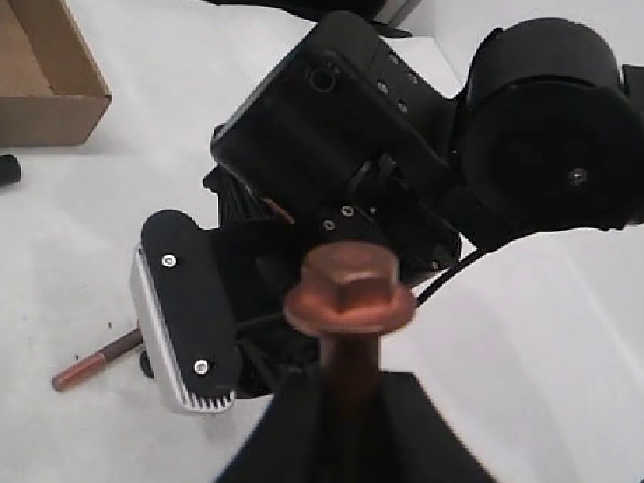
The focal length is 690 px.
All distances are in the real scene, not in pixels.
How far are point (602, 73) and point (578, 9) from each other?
2.197ft

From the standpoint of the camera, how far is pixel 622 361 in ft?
2.569

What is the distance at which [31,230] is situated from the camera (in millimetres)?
424

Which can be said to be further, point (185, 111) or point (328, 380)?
point (185, 111)

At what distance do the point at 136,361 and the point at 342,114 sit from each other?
0.251 metres

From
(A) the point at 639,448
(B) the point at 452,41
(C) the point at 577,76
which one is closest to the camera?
(C) the point at 577,76

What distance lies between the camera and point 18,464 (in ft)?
1.145

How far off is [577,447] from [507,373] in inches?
3.69

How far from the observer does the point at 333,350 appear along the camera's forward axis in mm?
102

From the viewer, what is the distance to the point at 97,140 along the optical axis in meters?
0.494

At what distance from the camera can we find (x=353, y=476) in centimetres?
10.6

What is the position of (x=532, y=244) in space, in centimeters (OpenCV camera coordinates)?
(24.9, 0.3, 81.0)

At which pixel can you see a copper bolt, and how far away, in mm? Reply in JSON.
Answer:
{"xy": [343, 304], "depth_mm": 100}

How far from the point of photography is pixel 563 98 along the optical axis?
0.671ft

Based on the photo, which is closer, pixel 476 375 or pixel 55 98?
pixel 55 98

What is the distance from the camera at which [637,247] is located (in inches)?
30.96

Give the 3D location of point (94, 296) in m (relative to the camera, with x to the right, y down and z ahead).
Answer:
(-0.138, 0.033, 0.425)

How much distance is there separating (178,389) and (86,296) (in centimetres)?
21.8
